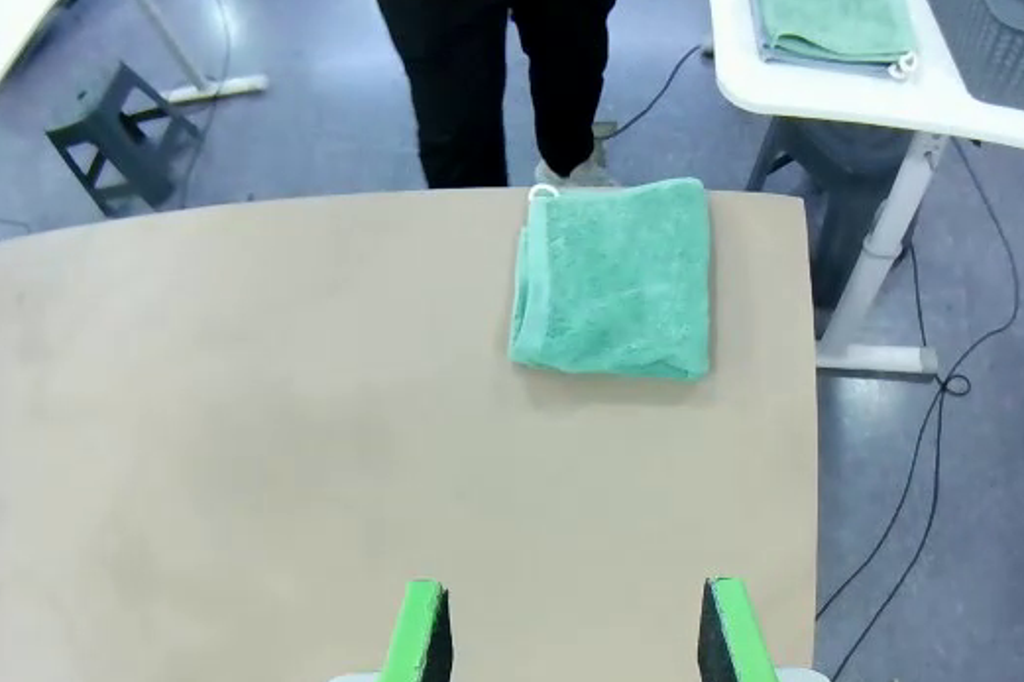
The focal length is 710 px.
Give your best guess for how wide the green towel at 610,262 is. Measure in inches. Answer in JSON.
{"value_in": 6.6}
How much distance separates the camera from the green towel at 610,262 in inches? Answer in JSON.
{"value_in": 23.9}
